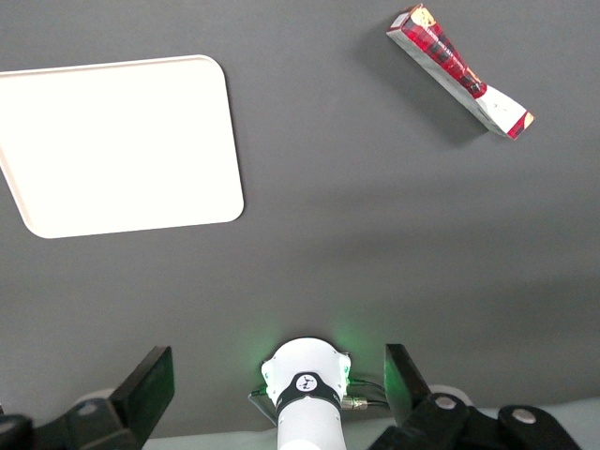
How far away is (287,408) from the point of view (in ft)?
2.02

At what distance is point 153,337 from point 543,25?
85.7 cm

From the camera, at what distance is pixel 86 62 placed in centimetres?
54.0

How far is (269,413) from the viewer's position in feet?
2.67

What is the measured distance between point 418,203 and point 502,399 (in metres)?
0.53

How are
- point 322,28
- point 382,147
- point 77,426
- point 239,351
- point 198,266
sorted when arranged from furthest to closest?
point 239,351 > point 198,266 > point 382,147 > point 322,28 > point 77,426

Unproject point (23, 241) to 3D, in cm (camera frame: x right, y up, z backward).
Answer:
(-49.6, -2.0, -64.3)

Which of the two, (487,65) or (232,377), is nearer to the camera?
(487,65)

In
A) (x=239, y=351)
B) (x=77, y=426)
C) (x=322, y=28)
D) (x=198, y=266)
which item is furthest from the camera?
(x=239, y=351)

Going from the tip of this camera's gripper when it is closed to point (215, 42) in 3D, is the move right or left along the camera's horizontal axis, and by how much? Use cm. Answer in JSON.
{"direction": "left", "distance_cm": 11.7}

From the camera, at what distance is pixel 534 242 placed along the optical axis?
672mm

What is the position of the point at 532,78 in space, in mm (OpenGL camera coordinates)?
(357, 235, -560)

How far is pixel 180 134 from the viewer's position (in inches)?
22.89

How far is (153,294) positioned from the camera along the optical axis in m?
0.69

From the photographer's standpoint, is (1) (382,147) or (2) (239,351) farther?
(2) (239,351)

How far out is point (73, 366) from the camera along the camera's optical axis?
0.75 m

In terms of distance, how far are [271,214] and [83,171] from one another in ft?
1.05

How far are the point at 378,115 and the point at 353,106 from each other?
0.04m

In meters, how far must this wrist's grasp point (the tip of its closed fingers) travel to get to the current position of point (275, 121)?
0.47

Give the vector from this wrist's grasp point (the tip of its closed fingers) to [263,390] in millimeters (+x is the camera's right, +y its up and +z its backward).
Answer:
(-71, -294, -618)

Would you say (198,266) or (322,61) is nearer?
(322,61)

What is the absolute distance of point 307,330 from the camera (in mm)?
733

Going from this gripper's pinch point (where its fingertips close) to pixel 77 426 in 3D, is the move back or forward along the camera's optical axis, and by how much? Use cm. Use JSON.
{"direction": "back", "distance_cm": 6.6}

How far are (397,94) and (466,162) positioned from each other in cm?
16.6

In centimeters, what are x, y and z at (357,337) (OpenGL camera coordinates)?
(11.3, -22.1, -74.3)

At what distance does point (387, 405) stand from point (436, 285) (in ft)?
1.00

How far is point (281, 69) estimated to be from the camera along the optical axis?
550 millimetres
